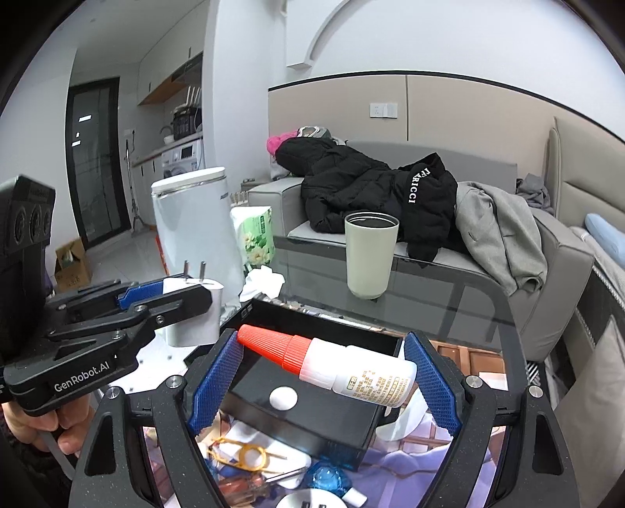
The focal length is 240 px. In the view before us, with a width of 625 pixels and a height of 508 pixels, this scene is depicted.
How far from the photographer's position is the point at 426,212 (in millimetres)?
691

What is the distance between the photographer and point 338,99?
1256mm

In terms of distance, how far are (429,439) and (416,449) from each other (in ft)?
0.057

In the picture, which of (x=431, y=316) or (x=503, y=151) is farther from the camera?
(x=503, y=151)

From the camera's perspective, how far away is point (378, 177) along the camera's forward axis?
97.0 cm

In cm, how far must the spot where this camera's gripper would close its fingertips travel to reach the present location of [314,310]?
24.8

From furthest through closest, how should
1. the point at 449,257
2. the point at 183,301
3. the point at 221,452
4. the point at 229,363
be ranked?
the point at 449,257
the point at 221,452
the point at 183,301
the point at 229,363

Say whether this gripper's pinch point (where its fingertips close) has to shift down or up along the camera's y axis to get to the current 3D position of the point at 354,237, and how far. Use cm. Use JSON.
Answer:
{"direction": "up", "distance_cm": 8.5}

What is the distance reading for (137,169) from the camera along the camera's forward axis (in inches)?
76.58

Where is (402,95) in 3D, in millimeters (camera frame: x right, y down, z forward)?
(459, -1026, 1070)

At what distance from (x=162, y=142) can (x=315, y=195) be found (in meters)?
2.609

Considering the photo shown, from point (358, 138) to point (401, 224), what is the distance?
872 mm

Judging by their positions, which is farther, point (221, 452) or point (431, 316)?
point (431, 316)

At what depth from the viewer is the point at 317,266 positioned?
0.507 meters

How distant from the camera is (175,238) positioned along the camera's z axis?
1.038 feet

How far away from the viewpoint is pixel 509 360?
245mm

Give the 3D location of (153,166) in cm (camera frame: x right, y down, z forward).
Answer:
(-166.8, -102.5, 174.8)

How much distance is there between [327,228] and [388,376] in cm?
80.2

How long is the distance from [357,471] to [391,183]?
920 millimetres

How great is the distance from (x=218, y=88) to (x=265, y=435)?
167.2 centimetres

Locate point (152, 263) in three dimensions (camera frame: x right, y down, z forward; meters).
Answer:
(-1.387, -0.055, 1.584)

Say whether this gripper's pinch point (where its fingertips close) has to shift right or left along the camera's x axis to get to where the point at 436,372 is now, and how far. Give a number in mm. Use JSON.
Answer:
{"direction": "right", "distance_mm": 41}

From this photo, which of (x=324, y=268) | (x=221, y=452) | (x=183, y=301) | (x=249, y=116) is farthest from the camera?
(x=249, y=116)

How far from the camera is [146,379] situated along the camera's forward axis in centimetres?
23.3

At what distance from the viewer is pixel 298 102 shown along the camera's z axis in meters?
1.376

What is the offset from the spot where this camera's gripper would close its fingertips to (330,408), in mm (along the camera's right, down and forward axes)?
(6, 106, 90)

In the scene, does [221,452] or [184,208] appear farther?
[184,208]
